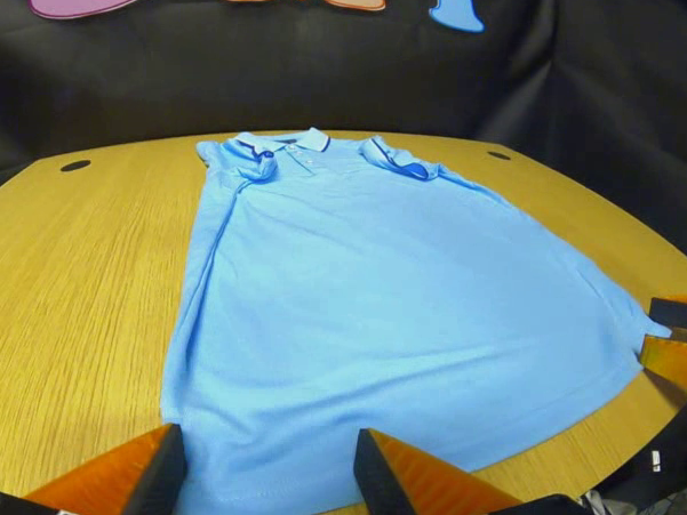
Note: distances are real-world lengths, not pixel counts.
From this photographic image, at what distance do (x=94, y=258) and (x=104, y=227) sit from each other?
64 mm

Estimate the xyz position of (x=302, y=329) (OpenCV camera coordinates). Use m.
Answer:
(-0.023, 0.047, 0.204)

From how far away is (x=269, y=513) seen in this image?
0.107m

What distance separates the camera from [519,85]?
816 millimetres

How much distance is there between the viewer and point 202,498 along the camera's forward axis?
0.106m

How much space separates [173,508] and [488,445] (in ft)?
0.476

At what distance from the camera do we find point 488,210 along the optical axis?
406 mm

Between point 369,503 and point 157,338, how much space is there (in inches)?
5.92

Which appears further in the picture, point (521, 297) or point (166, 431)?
point (521, 297)

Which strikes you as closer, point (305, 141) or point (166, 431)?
point (166, 431)

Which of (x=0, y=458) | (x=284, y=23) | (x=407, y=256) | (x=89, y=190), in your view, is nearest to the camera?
(x=0, y=458)

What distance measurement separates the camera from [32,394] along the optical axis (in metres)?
0.126

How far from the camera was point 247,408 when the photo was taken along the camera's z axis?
0.149 m

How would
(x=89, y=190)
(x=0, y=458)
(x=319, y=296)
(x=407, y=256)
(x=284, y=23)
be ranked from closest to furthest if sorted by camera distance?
(x=0, y=458) < (x=319, y=296) < (x=407, y=256) < (x=89, y=190) < (x=284, y=23)

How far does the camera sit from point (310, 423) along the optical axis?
5.83 inches

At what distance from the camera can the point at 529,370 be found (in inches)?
7.70

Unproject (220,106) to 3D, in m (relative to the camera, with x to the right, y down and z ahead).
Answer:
(-0.220, -0.338, 0.624)

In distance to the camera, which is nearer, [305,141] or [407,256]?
[407,256]

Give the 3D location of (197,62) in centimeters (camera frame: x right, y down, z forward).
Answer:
(-24.5, -42.7, 55.5)

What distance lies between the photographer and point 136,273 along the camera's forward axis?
0.233 meters

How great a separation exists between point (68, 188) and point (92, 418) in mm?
416

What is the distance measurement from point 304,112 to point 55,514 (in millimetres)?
763

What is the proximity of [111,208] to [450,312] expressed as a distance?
349mm
